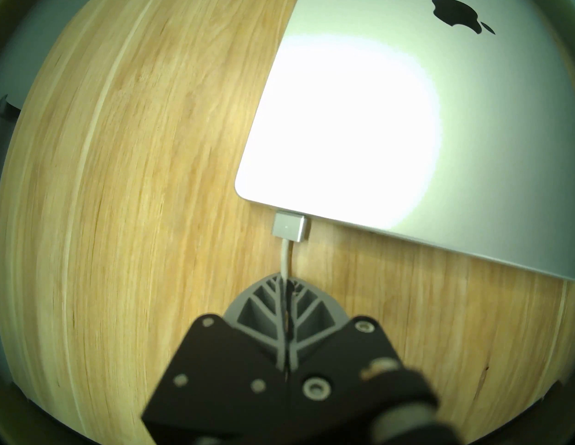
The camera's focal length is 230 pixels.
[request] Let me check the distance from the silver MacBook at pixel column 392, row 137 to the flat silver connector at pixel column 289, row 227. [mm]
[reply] Around 67 millimeters.
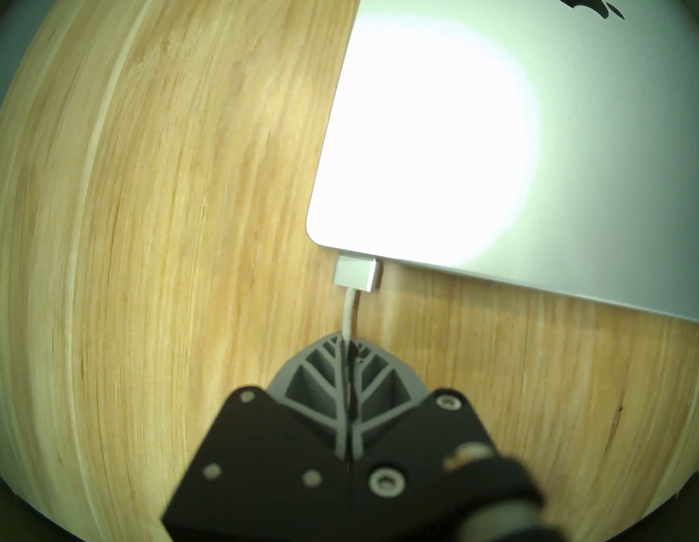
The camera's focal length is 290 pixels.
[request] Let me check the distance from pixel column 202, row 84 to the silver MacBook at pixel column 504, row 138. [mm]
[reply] Around 159 millimeters.
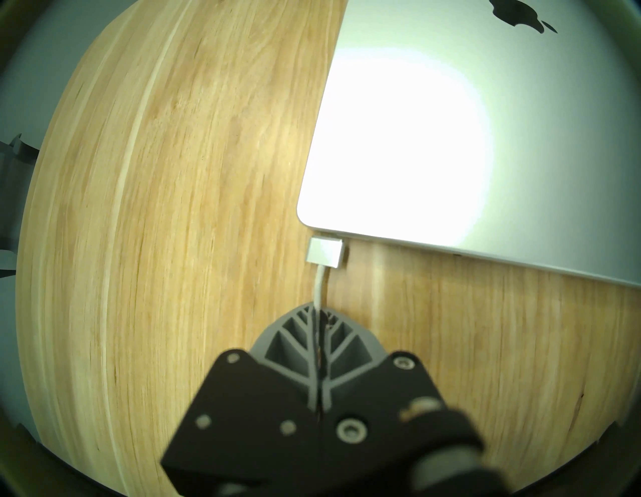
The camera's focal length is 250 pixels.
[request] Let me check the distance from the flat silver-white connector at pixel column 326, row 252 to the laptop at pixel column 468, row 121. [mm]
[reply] Around 89 millimeters.
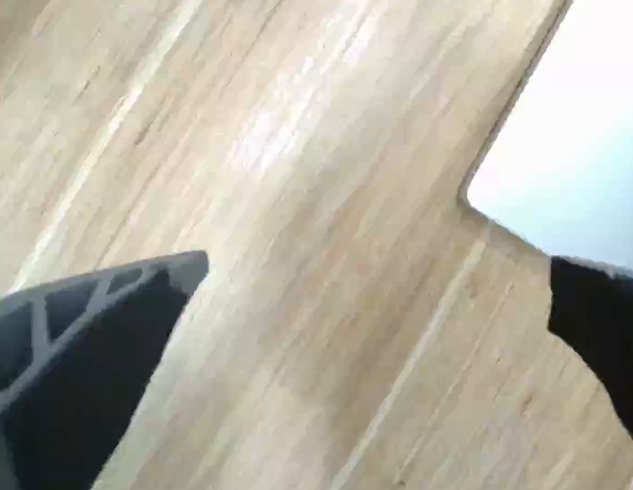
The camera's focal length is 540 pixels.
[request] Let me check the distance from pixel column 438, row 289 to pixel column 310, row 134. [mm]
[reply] Around 108 millimeters.
